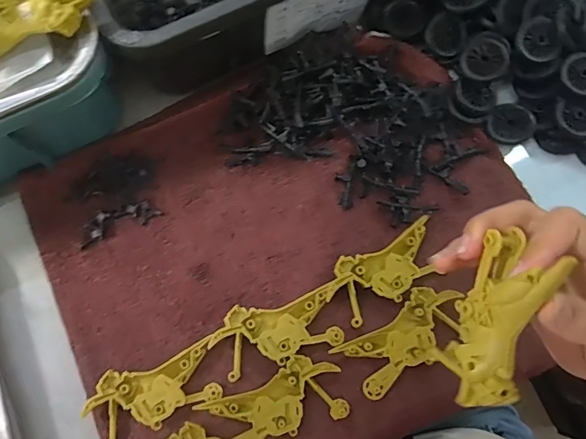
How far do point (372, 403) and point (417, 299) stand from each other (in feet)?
0.282

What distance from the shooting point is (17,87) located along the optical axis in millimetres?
320

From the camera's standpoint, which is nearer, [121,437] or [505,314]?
[505,314]

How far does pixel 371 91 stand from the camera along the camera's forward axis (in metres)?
0.392

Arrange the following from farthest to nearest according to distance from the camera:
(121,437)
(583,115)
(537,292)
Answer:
(583,115) > (121,437) > (537,292)

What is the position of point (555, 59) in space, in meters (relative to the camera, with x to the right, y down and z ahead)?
(0.215, -0.132, 0.380)

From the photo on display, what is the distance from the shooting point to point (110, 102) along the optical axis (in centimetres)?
38.5

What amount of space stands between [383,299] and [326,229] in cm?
7.1

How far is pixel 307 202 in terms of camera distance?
381 mm

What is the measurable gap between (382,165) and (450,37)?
0.415 feet

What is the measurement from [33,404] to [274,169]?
0.875 feet

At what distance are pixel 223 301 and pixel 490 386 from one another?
20.2 centimetres

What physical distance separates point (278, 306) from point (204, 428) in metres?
0.104

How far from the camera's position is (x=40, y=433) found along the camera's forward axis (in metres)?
0.335

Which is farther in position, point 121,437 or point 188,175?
point 188,175

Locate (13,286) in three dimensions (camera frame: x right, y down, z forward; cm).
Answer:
(-23.3, 5.6, 36.5)

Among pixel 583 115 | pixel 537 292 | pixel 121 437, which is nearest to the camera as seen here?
pixel 537 292

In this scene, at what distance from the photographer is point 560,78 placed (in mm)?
377

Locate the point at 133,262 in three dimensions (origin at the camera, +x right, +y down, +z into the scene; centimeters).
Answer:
(-13.3, 3.5, 36.8)

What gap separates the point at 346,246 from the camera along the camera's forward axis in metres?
0.372

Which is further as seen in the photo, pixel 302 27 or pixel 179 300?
pixel 302 27

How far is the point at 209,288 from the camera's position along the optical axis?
14.35 inches

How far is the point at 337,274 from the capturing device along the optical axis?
14.03 inches
